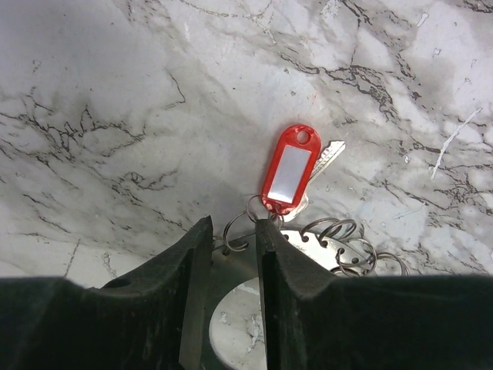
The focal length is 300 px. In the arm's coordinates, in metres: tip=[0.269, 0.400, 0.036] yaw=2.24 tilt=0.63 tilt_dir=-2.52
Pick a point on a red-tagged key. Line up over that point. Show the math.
Red-tagged key: pixel (298, 146)
Going straight down, the gripper lands at: (233, 212)
Gap right in the picture ≈ 0.033 m
Gap up in the picture ≈ 0.035 m
Picture right, in the arm's axes = (cos(yaw), sin(yaw)) = (cos(2.24), sin(2.24)) = (-0.620, 0.784)
Picture up, in the arm's axes = (-sin(yaw), cos(yaw)) = (-0.784, -0.620)
Move = gap right × picture right + gap up × picture up = 0.033 × (-0.620, 0.784) + 0.035 × (-0.784, -0.620) = (-0.048, 0.004) m
Target = tip + move = (0.269, 0.400) + (-0.048, 0.004) = (0.221, 0.404) m
Length of the move = √((-0.048)² + 0.004²) = 0.048 m
Lined up before the move (within 0.02 m)? 0.048 ≥ 0.02, so no
